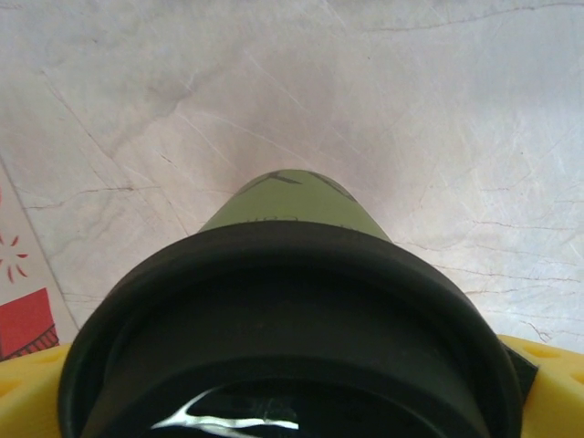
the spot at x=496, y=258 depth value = 17.5 centimetres
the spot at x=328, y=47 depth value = 14.2 centimetres
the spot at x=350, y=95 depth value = 14.8 centimetres
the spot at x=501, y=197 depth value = 16.3 centimetres
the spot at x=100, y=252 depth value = 17.9 centimetres
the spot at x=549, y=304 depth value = 18.4 centimetres
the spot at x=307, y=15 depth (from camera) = 13.8 centimetres
